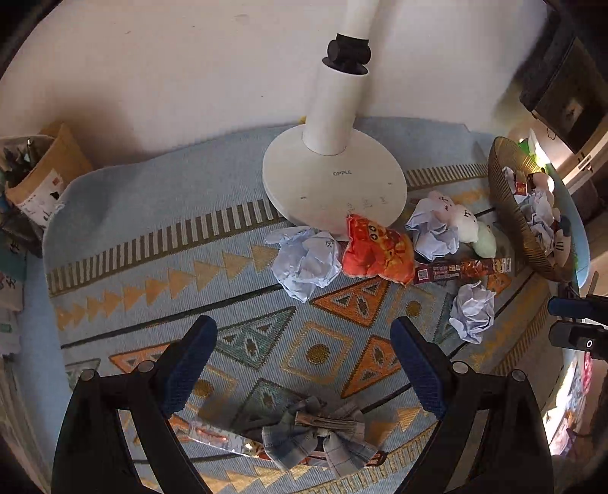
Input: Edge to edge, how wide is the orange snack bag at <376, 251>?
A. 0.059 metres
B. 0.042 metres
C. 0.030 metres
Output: B
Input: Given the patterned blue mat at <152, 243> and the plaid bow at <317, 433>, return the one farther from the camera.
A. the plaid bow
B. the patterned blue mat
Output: B
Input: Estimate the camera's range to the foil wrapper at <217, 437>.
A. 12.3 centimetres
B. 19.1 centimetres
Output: A
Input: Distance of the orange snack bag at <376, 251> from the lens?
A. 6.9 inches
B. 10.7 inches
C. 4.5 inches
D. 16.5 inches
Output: A
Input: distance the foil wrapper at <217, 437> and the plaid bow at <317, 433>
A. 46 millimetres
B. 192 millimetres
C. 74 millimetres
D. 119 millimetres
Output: C
